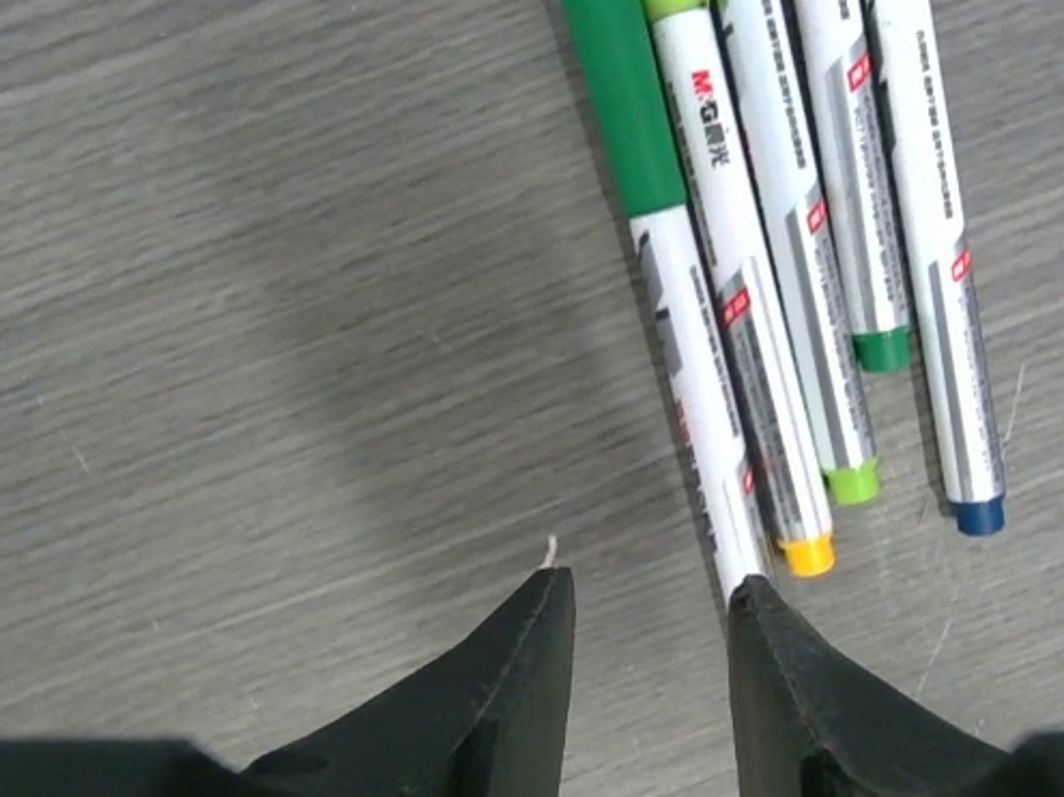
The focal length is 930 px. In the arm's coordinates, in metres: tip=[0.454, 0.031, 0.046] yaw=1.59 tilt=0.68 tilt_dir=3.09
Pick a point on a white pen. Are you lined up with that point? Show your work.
White pen: at (899, 11)
Spot straight below the gripper: (637, 543)
Error right in the picture ~ 0.043 m
Error up in the picture ~ 0.091 m
Picture right, in the arm's axes = (cos(yaw), sin(yaw)) = (cos(1.59), sin(1.59)) = (-0.019, 1.000)
Picture up, in the arm's axes = (-sin(yaw), cos(yaw)) = (-1.000, -0.019)
Move = error right * picture right + error up * picture up = 0.043 * (-0.019, 1.000) + 0.091 * (-1.000, -0.019) = (-0.092, 0.041) m
Target = tip + move = (0.454, 0.031) + (-0.092, 0.041) = (0.362, 0.072) m
Length of the move = sqrt((-0.092)**2 + 0.041**2) = 0.101 m
Lined up (within 0.02 m)? 0.101 >= 0.02, so no
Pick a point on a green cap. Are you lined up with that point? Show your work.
Green cap: at (615, 11)
Spot straight below the gripper: (637, 543)
Error right in the picture ~ -0.003 m
Error up in the picture ~ 0.090 m
Picture right, in the arm's axes = (cos(yaw), sin(yaw)) = (cos(1.59), sin(1.59)) = (-0.019, 1.000)
Picture up, in the arm's axes = (-sin(yaw), cos(yaw)) = (-1.000, -0.019)
Move = error right * picture right + error up * picture up = -0.003 * (-0.019, 1.000) + 0.090 * (-1.000, -0.019) = (-0.090, -0.005) m
Target = tip + move = (0.454, 0.031) + (-0.090, -0.005) = (0.364, 0.026) m
Length of the move = sqrt((-0.090)**2 + (-0.005)**2) = 0.090 m
Lined up (within 0.02 m)? 0.090 >= 0.02, so no
